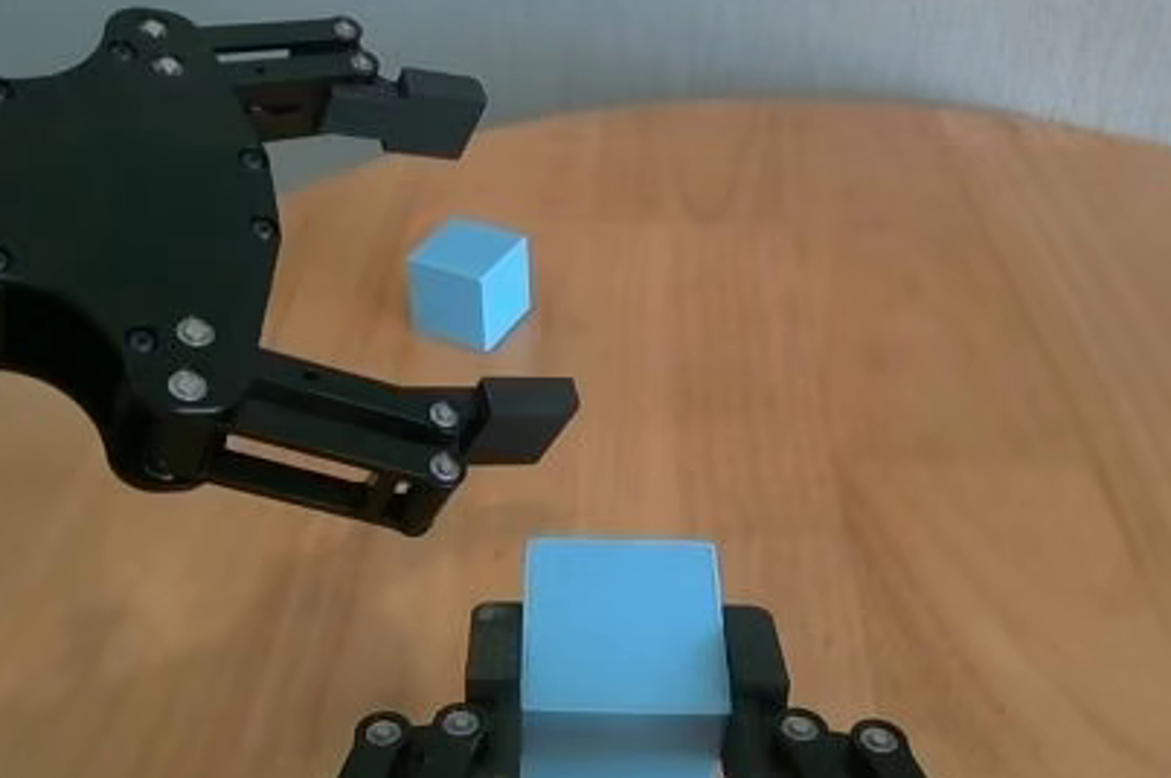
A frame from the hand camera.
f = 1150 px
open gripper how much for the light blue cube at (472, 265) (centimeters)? I'd estimate 4.0 centimeters.
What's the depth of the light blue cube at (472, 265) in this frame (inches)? It's about 14.8 inches away.
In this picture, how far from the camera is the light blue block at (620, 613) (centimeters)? Maybe 16.8 centimeters.
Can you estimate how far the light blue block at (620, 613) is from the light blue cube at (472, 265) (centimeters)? I'd say 22.1 centimeters.
